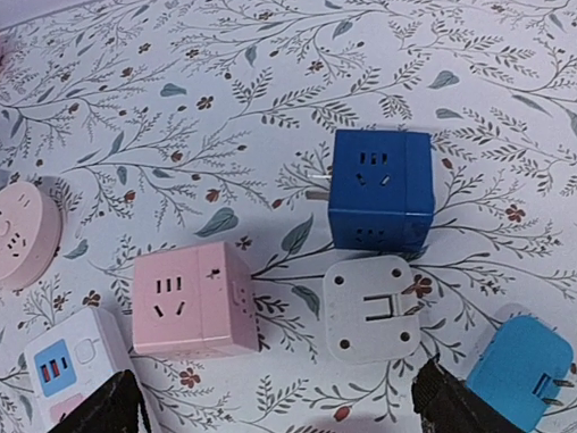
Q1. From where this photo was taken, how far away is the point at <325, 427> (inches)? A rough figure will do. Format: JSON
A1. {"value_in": 8}

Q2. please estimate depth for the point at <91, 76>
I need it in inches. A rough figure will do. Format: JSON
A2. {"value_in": 16}

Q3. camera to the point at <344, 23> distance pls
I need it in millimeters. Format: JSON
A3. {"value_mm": 357}

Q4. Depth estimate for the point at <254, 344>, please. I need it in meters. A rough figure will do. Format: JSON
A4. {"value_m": 0.23}

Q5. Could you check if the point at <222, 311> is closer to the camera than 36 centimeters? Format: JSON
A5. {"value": true}

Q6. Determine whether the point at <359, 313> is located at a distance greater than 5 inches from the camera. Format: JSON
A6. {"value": true}

